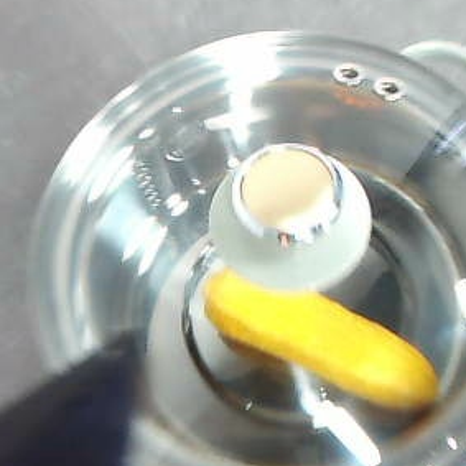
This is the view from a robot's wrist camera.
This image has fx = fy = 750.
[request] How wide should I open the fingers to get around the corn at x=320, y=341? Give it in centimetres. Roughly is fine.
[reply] I'd say 4 cm.
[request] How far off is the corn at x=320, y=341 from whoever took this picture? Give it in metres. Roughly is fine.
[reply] 0.38 m.
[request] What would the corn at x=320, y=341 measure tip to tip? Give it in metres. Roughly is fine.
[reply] I'd guess 0.13 m.
